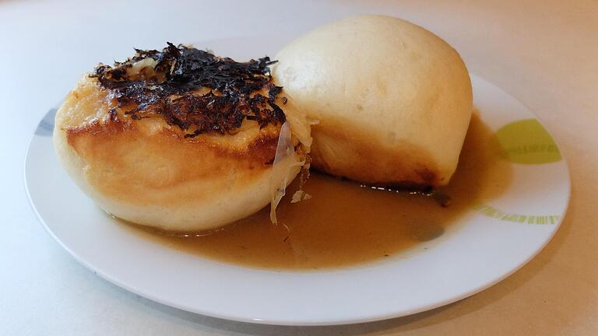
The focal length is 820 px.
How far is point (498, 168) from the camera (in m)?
0.417
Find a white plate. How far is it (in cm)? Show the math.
Location: (321, 290)
Opposite edges: (64, 247), (558, 224)
Size in the image = sqrt((558 - 64)**2 + (247 - 224)**2) = 495 px
Physical size ~ 20.9 cm
Distance from the camera = focal length * physical size / size in the image = 820 * 20.9 / 495 = 34.6 cm
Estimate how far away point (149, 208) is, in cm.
36.1
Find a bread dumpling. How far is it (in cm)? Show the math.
Location: (180, 139)
Opposite edges: (54, 134), (308, 141)
Size in the image = sqrt((308 - 54)**2 + (141 - 134)**2) = 254 px
Physical size ~ 11.3 cm
Distance from the camera = focal length * physical size / size in the image = 820 * 11.3 / 254 = 36.5 cm
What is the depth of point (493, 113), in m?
0.457
